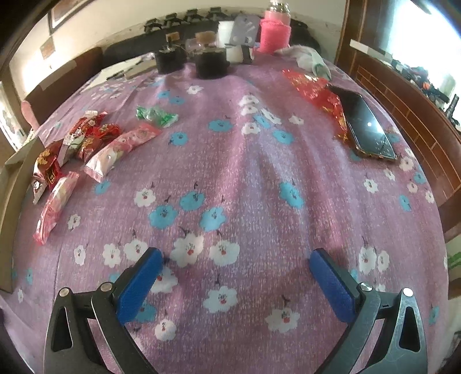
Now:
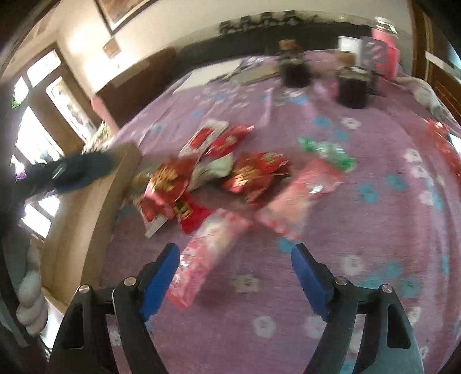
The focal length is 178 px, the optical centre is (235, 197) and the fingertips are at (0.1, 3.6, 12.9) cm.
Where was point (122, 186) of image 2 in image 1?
[28, 175]
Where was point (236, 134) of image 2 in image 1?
[96, 117]
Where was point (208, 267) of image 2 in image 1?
[55, 211]
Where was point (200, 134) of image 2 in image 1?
[78, 123]
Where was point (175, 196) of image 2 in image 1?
[46, 168]
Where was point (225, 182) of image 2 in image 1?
[77, 152]
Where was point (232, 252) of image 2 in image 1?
[70, 198]
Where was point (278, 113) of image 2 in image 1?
[136, 95]
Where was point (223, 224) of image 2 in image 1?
[65, 179]
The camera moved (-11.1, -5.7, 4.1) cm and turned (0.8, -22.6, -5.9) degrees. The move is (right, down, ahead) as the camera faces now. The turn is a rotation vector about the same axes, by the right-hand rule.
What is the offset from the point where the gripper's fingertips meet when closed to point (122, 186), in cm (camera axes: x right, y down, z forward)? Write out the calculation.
Same point in image 1: (28, 175)
Lens distortion: too large to triangulate
Depth by eye ≈ 23.1 cm
Right of the camera ≈ -17.1 cm
Down from the camera ≈ -1.7 cm
Offset = (right, down, depth) - fingertips = (-17.1, -1.7, 23.1) - (0.1, 3.6, 12.9) = (-17.2, -5.3, 10.2) cm
Between the fingers? no
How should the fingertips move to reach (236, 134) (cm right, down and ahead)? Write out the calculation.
Same point in image 1: (96, 117)
Lens distortion: too large to triangulate
Depth by eye ≈ 21.3 cm
Right of the camera ≈ 0.2 cm
Down from the camera ≈ -7.9 cm
Offset = (right, down, depth) - fingertips = (0.2, -7.9, 21.3) - (0.1, 3.6, 12.9) = (0.1, -11.5, 8.4) cm
Between the fingers? no
